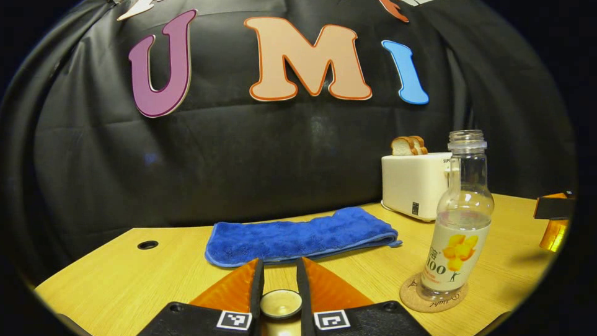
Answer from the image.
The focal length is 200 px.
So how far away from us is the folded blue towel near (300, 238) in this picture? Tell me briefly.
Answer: Roughly 29.6 cm from the viewpoint.
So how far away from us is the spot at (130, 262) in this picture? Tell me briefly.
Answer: Roughly 22.6 cm from the viewpoint.
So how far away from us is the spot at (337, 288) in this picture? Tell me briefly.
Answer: Roughly 9.1 cm from the viewpoint.
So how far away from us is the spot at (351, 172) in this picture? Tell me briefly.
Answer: Roughly 52.5 cm from the viewpoint.
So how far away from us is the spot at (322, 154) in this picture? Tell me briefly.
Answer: Roughly 50.2 cm from the viewpoint.
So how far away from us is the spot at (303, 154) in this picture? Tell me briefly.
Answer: Roughly 49.2 cm from the viewpoint.
